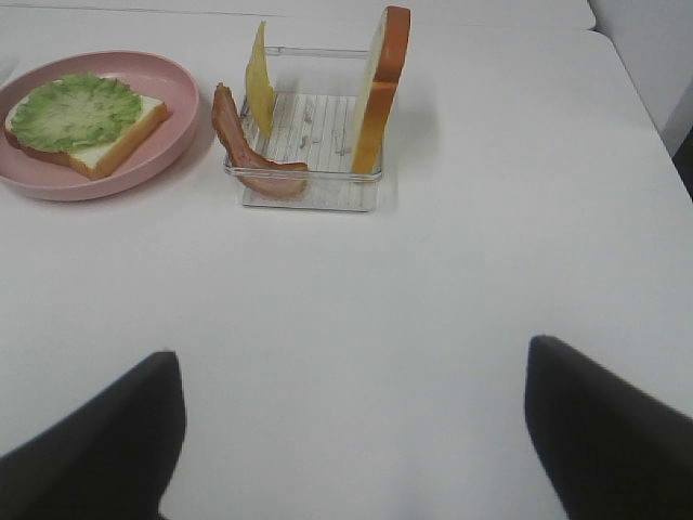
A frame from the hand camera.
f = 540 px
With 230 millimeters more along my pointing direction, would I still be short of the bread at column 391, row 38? Yes.
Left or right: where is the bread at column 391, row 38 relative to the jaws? right
